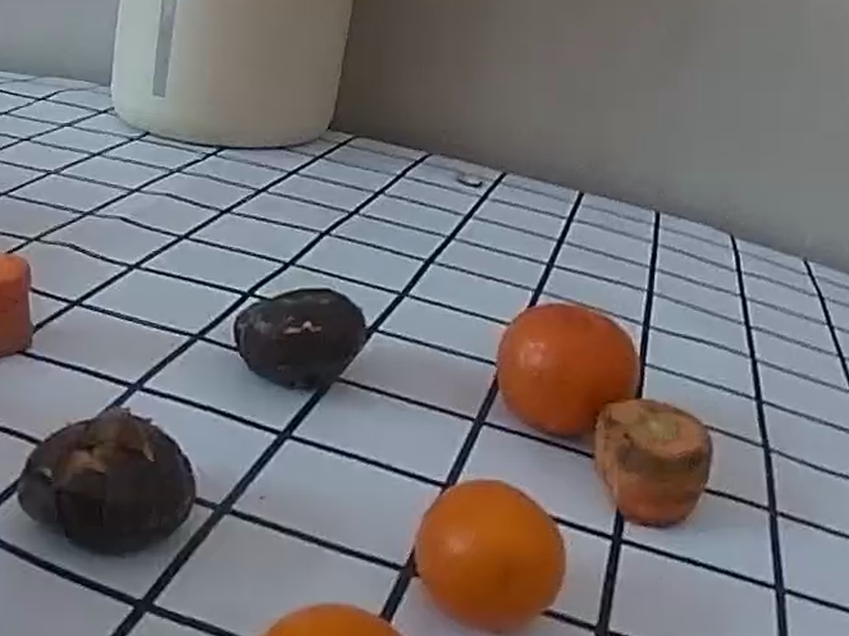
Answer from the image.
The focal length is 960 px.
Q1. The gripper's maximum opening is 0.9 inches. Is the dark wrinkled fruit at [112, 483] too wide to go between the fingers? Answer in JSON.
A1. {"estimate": true}

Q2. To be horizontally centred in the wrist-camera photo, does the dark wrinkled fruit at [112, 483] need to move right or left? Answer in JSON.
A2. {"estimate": "right"}

